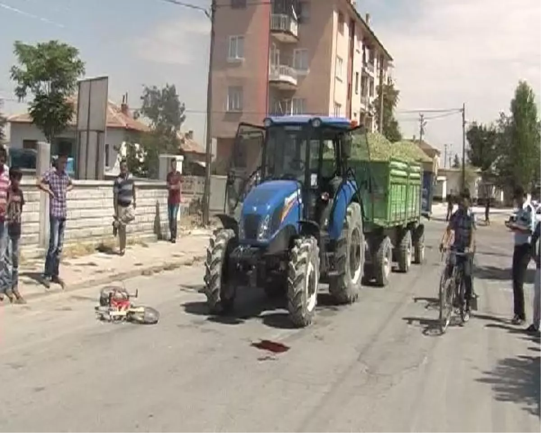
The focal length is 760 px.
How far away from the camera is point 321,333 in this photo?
985 cm

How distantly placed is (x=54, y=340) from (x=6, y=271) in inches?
101

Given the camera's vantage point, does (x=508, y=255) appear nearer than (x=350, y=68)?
Yes

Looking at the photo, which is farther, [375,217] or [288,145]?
[375,217]

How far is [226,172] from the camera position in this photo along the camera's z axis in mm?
12164

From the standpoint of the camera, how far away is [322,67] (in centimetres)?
5212

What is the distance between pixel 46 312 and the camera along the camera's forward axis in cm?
1052

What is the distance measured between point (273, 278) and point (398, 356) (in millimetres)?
2307

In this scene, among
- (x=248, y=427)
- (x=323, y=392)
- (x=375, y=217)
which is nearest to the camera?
(x=248, y=427)

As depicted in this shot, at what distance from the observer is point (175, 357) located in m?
8.11

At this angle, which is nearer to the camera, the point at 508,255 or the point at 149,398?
the point at 149,398

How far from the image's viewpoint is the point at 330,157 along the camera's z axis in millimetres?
11703

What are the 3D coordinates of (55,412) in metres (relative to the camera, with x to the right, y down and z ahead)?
(-1.70, 1.55, 6.04)

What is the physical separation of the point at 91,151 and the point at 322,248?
11450 millimetres

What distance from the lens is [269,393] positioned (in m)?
6.93

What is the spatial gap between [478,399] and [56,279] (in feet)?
24.8

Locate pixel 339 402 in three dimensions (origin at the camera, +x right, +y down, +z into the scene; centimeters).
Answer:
(61, 165, 676)

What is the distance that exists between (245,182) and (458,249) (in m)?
3.36

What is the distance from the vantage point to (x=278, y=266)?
10312 millimetres

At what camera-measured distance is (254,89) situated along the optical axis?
4894 centimetres

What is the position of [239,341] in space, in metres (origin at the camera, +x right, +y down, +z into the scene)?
(-0.37, 1.49, 9.10)

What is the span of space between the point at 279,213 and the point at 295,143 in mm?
1713

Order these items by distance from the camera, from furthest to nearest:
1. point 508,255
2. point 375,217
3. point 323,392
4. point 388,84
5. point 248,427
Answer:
1. point 388,84
2. point 508,255
3. point 375,217
4. point 323,392
5. point 248,427
